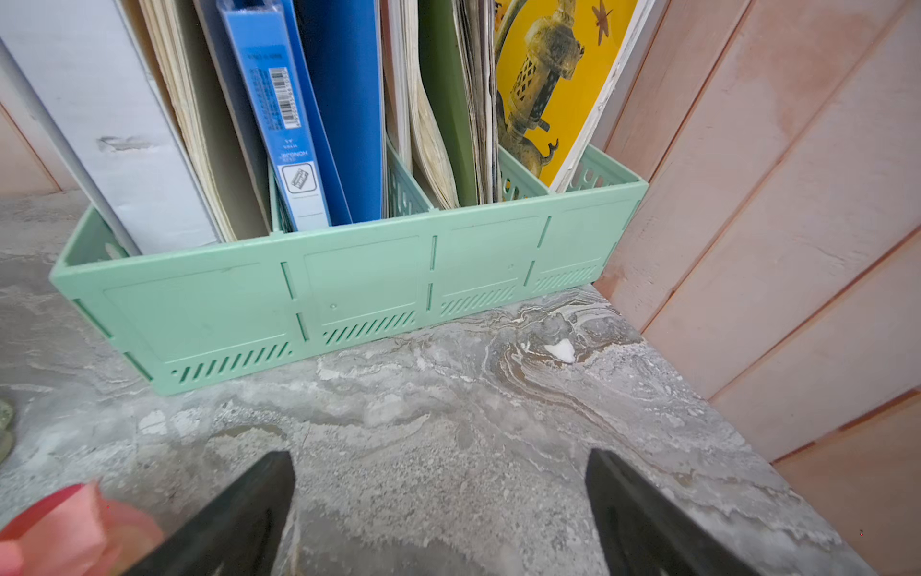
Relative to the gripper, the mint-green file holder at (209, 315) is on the left.
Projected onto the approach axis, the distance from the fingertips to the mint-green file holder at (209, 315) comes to 2.9 inches.
